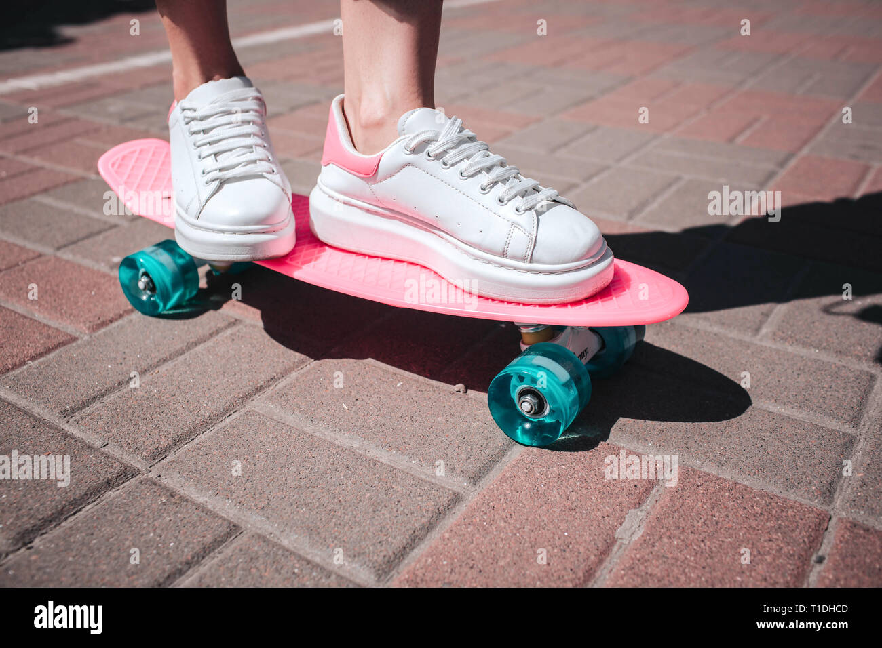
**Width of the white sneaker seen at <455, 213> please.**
9.0 centimeters

